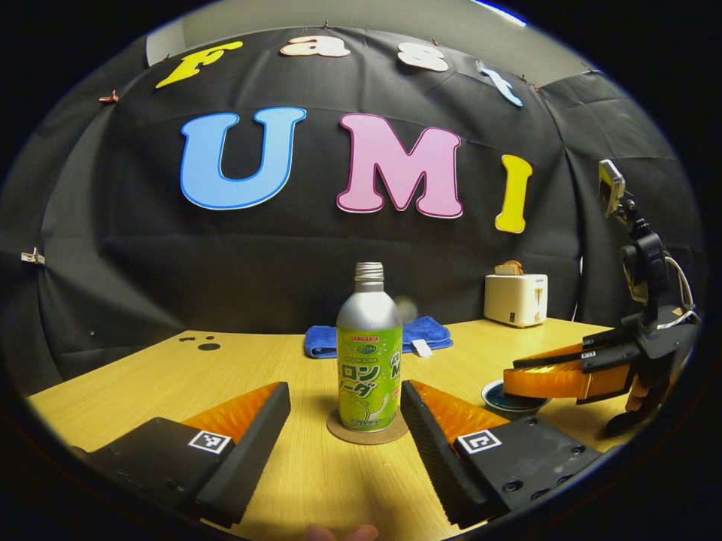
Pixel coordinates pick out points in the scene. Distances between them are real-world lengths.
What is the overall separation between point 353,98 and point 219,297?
0.671 metres

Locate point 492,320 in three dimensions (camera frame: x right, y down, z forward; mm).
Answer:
(438, 184, 706)

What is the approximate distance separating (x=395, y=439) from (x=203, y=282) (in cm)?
53.7

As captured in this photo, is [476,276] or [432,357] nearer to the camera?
[432,357]

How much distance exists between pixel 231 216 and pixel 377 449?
0.543m

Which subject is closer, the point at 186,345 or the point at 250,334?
the point at 186,345

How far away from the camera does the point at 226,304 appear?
51.6 centimetres

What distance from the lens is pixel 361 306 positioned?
20.2 centimetres

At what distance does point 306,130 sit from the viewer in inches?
18.73

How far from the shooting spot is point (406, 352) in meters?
0.455

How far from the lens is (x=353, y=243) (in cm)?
56.0

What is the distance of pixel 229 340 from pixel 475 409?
1.796ft

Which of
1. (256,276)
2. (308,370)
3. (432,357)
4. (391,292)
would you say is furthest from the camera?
(391,292)

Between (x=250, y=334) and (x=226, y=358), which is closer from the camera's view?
(x=226, y=358)

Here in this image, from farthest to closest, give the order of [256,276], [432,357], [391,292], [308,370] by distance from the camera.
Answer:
[391,292] → [256,276] → [432,357] → [308,370]

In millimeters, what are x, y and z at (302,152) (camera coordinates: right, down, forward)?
(-130, -309, 485)

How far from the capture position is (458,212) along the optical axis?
613mm

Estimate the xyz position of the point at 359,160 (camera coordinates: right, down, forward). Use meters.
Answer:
(-0.002, -0.295, 0.521)

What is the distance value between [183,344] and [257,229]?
0.345 m

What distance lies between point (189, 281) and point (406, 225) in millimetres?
557

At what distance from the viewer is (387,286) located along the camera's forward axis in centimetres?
60.8

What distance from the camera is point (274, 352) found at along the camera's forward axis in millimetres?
438

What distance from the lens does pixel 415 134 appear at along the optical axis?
54.4cm
